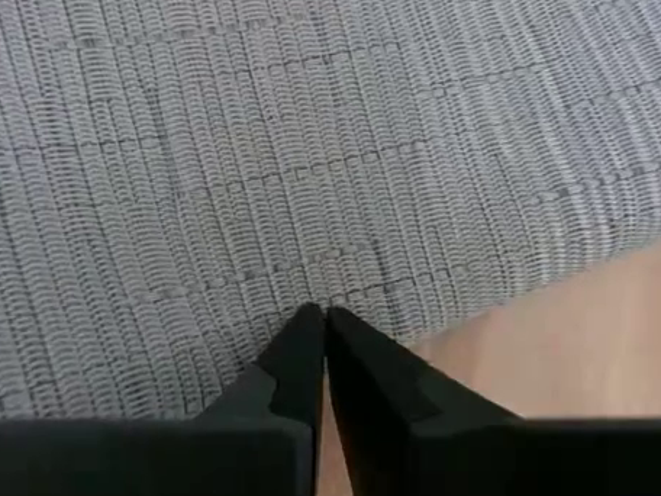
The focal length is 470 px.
Q: I'd like the distance from the camera to the surface at <12, 302>. Round it.
A: approximately 9 centimeters
Q: Let me know the depth of the surface at <168, 342>. Round it.
A: approximately 10 centimeters
Q: What's the distance to the surface at <658, 77> from the camera position? Round it.
A: approximately 15 centimeters
Q: Would the surface at <641, 212> be farther from the viewpoint than the surface at <403, 260>? Return a boolean.
A: true
